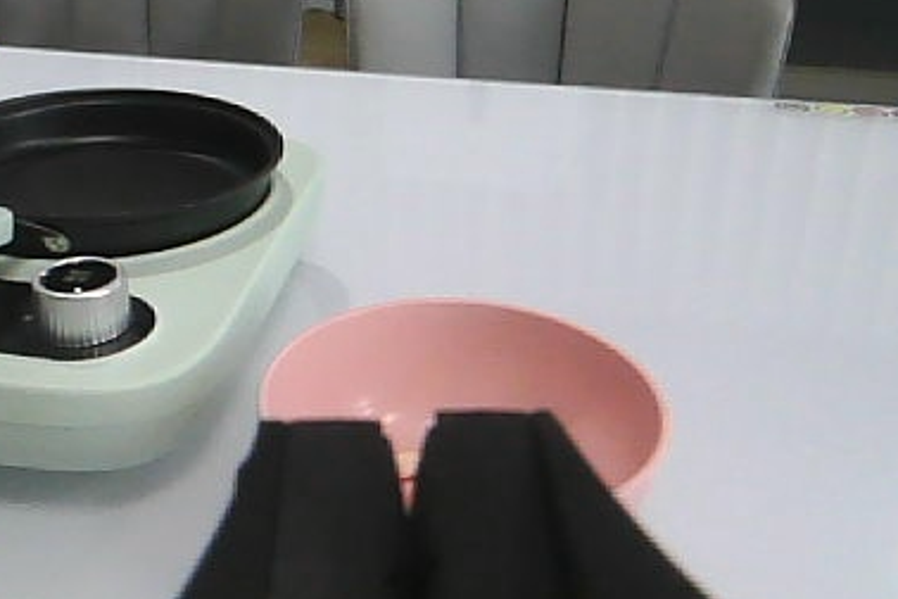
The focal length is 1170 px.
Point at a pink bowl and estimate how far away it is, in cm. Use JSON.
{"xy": [466, 388], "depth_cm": 43.3}
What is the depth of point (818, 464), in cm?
45.6
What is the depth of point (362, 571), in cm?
8.9
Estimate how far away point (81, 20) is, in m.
1.786
